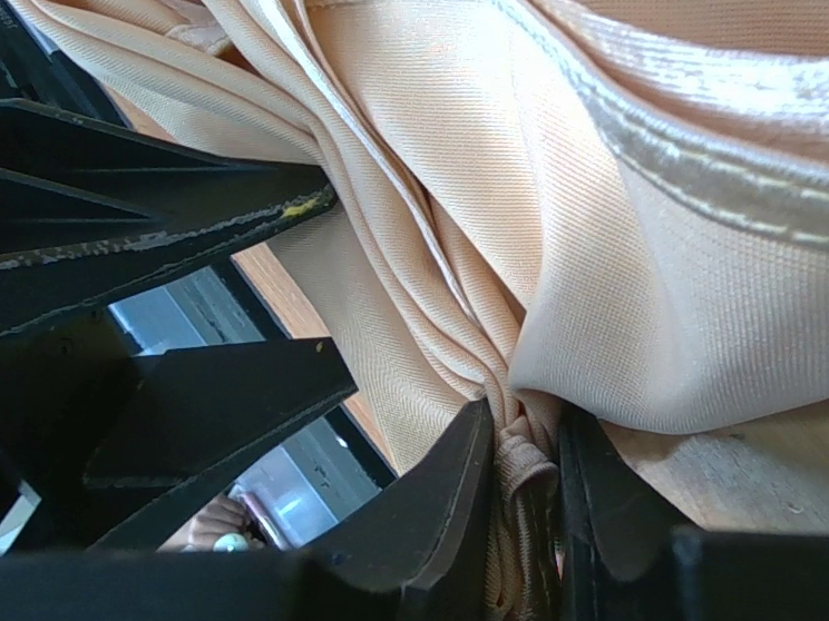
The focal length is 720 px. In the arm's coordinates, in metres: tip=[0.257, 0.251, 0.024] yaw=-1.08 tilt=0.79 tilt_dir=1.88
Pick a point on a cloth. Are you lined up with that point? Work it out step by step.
Cloth: at (748, 170)
Spot straight below the gripper: (558, 385)
Error right in the picture: about 0.036 m
Error up in the picture: about 0.070 m
Picture right, in the arm's axes = (cos(yaw), sin(yaw)) = (cos(-1.08), sin(-1.08)) = (0.471, -0.882)
Picture up, in the arm's axes = (-sin(yaw), cos(yaw)) = (0.882, 0.471)
Move = error right * picture right + error up * picture up = 0.036 * (0.471, -0.882) + 0.070 * (0.882, 0.471) = (0.079, 0.001) m
New position = tip + move = (0.257, 0.251) + (0.079, 0.001) = (0.336, 0.252) m
Distance to move = sqrt(0.079^2 + 0.001^2) = 0.079 m
Lined up (within 0.02 m)? 0.079 >= 0.02, so no
